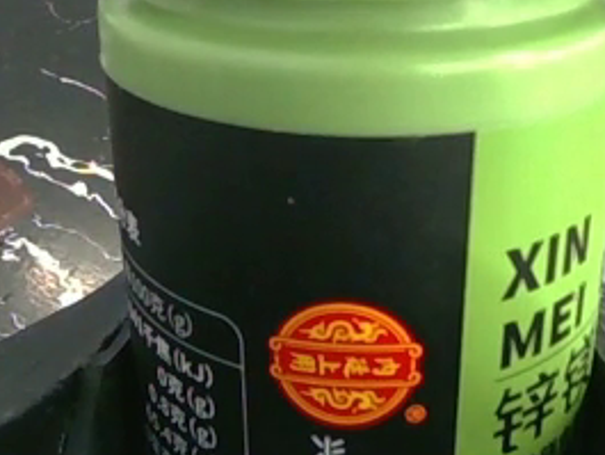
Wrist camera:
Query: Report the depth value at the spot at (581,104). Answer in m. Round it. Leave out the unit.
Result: 0.07
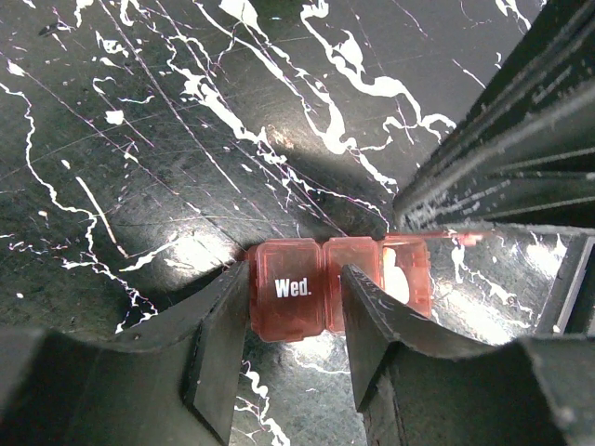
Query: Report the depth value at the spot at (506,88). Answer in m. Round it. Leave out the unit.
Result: 0.10
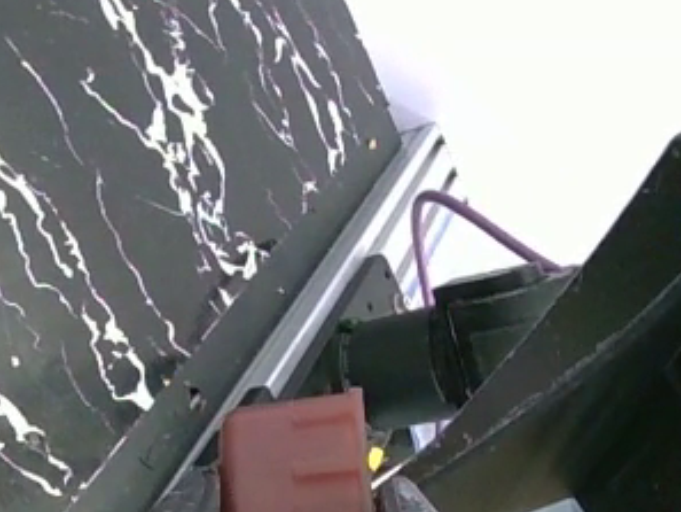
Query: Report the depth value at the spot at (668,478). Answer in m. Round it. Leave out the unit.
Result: 0.20
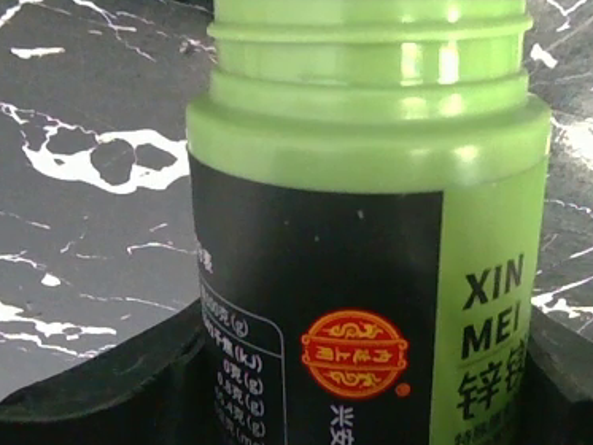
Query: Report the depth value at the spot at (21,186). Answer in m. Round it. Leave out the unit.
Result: 0.17
